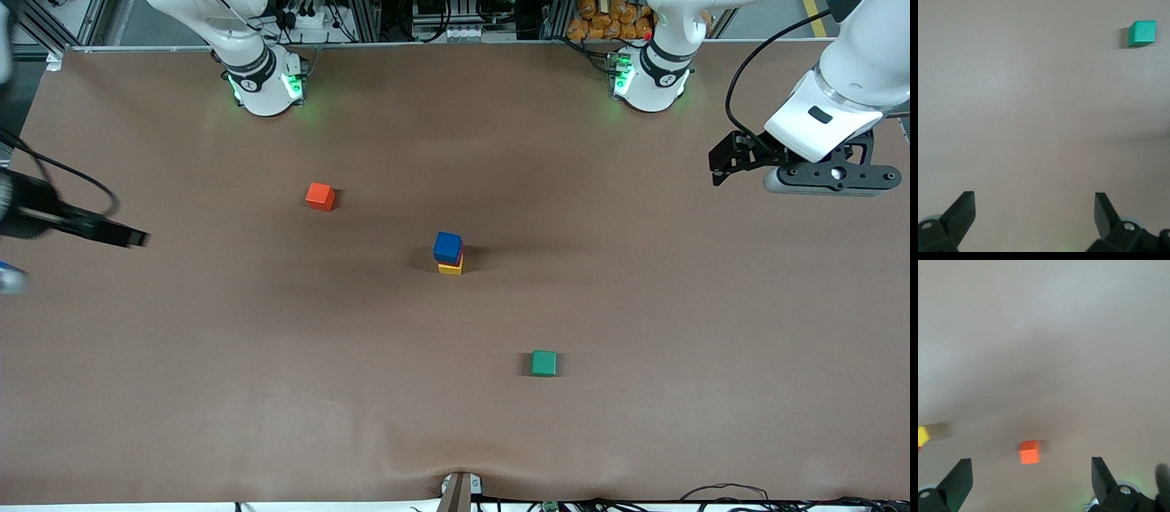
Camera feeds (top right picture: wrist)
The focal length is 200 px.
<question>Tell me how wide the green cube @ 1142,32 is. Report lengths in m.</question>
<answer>0.063 meters</answer>
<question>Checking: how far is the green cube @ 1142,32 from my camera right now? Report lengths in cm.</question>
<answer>49.5 centimeters</answer>
